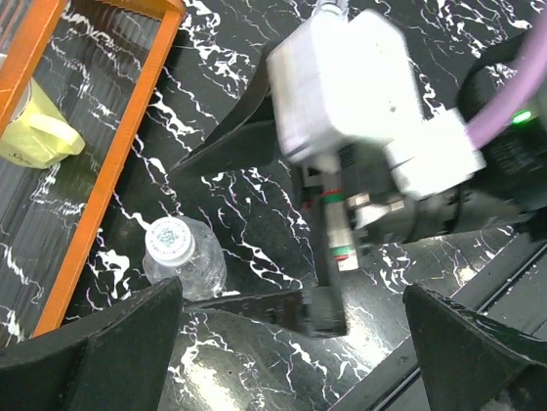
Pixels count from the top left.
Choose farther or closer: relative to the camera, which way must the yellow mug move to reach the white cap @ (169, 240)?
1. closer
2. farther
1
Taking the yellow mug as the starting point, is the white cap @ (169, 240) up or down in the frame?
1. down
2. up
1
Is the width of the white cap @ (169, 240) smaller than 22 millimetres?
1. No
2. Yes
1
